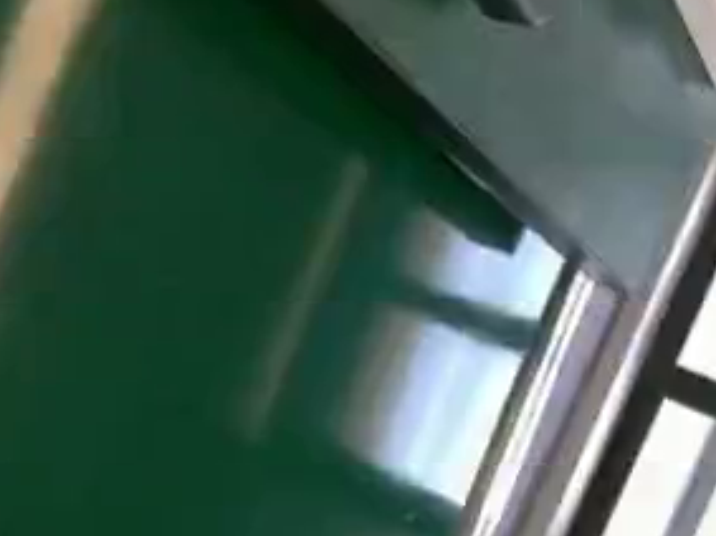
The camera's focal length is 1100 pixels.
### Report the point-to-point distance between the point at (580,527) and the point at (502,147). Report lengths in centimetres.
226.6

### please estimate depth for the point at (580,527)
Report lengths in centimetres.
266.5

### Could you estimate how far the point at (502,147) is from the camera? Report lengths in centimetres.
56.4

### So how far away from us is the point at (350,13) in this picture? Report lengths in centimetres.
43.6

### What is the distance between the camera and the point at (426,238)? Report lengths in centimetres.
61.6

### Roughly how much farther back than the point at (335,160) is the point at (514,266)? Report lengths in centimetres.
19.5

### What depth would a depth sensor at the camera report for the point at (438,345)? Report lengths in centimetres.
67.3

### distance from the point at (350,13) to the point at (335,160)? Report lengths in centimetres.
10.2

